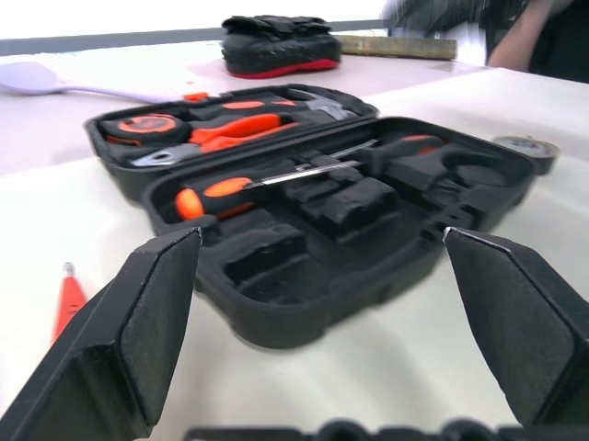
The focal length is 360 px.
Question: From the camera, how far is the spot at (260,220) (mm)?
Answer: It's 206 millimetres away.

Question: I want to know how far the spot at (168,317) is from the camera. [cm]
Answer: The camera is 7.8 centimetres from the spot at (168,317).

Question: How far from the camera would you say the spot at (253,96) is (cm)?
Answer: 37.6 centimetres, roughly.

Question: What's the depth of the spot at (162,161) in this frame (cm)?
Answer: It's roughly 24.6 centimetres from the lens.

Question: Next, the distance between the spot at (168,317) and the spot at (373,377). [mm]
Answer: Roughly 92 millimetres in a straight line.

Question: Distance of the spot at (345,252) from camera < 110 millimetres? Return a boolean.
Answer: false

